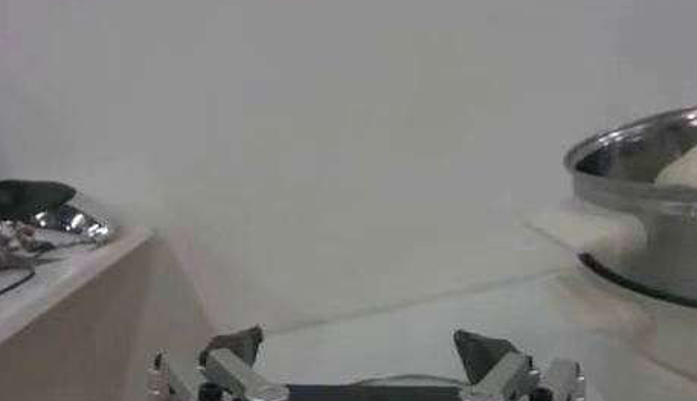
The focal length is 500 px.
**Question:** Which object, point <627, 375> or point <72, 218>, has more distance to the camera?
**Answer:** Point <72, 218> is farther.

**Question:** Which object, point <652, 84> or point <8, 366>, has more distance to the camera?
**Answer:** Point <8, 366> is farther.

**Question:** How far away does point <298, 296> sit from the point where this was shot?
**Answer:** Depth: 74.3 cm.

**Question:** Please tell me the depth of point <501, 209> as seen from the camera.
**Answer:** I'd say 69.6 cm.

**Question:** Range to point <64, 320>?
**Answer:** Looks like 76.9 cm.

